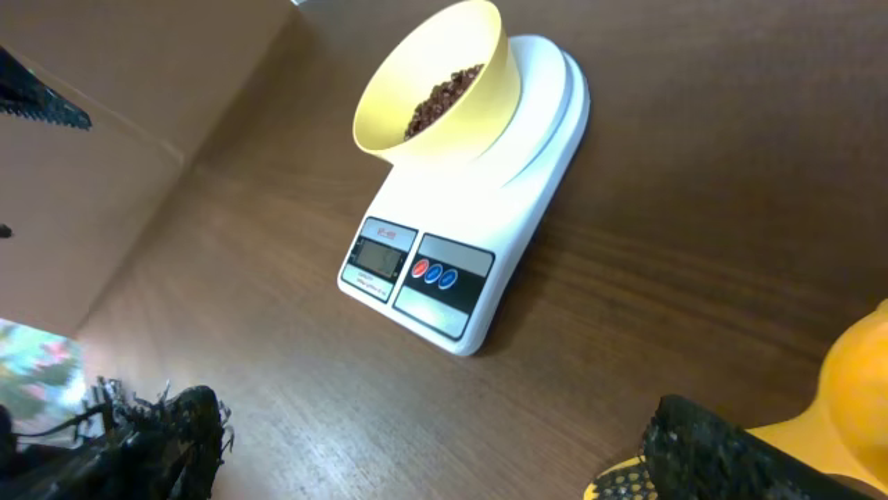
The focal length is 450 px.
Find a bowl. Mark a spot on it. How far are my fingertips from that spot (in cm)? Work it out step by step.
Where the fingertips would meet: pixel (439, 415), depth ≈ 9.5 cm
Bowl: pixel (461, 39), depth ≈ 31.0 cm
Ahead = object depth - fingertip depth = 31.0 - 9.5 = 21.5 cm
Right of the fingertips ≈ 1.5 cm
Down from the fingertips ≈ -18.0 cm
Distance = √(ahead² + right² + down²) = √(21.5² + 1.5² + (-18.0)²) = 28.1 cm
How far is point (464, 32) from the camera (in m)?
0.306
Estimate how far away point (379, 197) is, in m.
0.365
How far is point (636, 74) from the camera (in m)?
0.291
